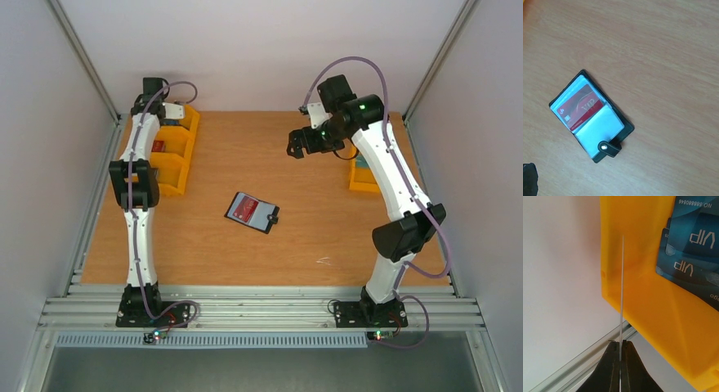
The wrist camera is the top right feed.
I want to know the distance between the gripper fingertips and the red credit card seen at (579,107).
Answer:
30.6 cm
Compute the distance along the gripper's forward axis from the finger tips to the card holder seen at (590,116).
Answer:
26.0 cm
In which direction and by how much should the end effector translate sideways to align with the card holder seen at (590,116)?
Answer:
Left by 7.2 cm
